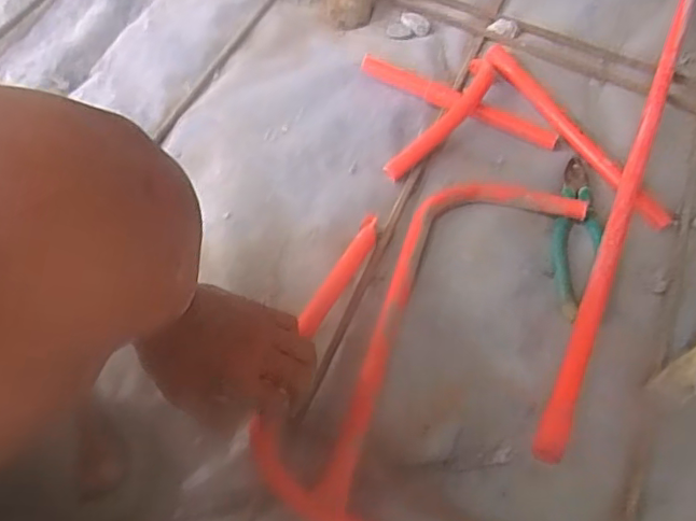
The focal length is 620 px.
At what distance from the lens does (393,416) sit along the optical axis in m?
0.573

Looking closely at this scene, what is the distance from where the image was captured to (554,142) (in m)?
0.749

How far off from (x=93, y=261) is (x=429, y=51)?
72.8cm

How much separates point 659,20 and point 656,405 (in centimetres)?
58.3

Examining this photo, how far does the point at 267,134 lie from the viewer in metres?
0.754

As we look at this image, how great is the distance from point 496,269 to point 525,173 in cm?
14.6

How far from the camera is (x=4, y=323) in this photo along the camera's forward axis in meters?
0.204

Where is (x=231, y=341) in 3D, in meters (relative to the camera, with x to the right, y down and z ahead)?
(-0.089, 0.062, 0.477)

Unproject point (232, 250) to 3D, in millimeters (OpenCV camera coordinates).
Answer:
(-125, -11, 673)

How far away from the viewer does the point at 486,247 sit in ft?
2.179

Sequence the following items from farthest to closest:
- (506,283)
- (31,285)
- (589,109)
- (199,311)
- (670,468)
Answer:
1. (589,109)
2. (506,283)
3. (670,468)
4. (199,311)
5. (31,285)

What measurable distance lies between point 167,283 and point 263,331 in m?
0.258

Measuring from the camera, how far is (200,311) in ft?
1.564

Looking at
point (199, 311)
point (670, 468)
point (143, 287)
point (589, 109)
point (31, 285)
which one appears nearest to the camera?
point (31, 285)

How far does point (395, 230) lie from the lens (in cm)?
68.4

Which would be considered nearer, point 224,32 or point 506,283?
point 506,283

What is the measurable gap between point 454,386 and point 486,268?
13.6cm

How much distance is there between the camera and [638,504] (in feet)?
1.706

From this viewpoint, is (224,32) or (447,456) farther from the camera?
(224,32)

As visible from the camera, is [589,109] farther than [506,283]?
Yes

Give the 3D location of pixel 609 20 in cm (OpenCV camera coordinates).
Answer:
(38.1, -34.9, 90.8)

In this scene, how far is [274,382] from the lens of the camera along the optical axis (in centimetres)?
48.5

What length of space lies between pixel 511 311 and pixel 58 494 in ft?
1.453
